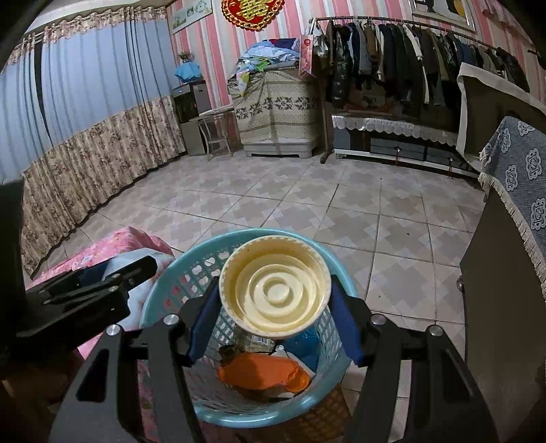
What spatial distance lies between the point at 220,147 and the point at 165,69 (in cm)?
151.1

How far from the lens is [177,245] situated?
1.110m

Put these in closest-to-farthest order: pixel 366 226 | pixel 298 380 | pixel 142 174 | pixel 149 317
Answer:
pixel 149 317 < pixel 298 380 < pixel 366 226 < pixel 142 174

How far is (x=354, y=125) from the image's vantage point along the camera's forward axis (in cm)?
154.9

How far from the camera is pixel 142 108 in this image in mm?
1995

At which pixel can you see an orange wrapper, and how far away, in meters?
[259, 371], 0.255 meters

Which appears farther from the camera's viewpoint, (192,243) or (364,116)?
(364,116)

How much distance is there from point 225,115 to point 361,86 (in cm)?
161.6

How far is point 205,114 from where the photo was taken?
6.646 feet

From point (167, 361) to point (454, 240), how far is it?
1.255 m

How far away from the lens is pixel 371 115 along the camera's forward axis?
1493mm

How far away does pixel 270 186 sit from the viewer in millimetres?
1521

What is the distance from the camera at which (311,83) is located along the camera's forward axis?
1.529m

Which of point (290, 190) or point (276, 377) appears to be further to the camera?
point (290, 190)

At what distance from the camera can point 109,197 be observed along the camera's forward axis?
2.082 m

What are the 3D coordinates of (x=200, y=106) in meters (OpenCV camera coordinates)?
(-0.937, -1.503, 2.266)

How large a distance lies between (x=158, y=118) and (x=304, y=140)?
6.496ft

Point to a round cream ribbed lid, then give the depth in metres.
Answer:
(275, 290), 0.113 metres

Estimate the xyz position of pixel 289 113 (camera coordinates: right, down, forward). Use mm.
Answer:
(141, -965, 1654)
